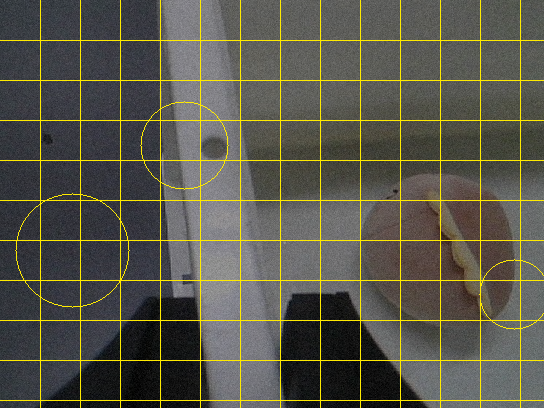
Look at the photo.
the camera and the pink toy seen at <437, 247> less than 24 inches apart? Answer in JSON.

{"answer": true}

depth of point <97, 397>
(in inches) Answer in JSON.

{"answer_in": 2.9}

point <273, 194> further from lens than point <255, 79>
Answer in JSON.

{"answer": true}

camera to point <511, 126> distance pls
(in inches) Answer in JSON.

{"answer_in": 16.2}

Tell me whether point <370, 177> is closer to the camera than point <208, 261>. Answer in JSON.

{"answer": false}

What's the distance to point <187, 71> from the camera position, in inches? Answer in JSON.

{"answer_in": 4.8}

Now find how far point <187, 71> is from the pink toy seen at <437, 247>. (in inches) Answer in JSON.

{"answer_in": 8.0}

